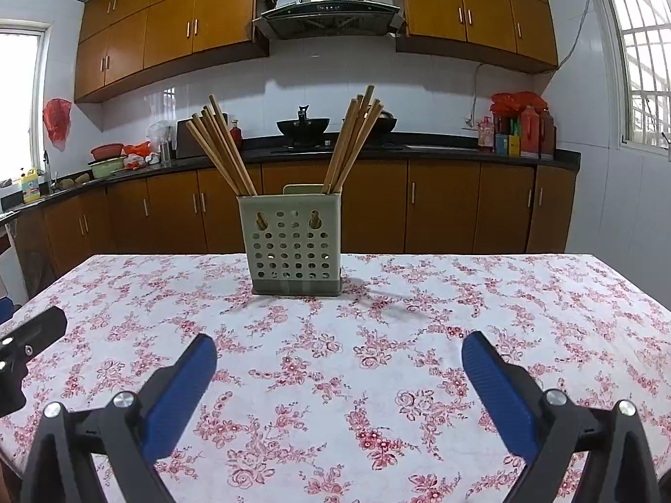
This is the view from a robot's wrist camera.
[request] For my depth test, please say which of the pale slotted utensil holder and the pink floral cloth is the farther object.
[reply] The pale slotted utensil holder
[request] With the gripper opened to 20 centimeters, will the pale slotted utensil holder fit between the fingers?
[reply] Yes
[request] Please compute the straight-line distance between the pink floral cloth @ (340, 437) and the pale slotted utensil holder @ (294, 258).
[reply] ~23.9 centimeters
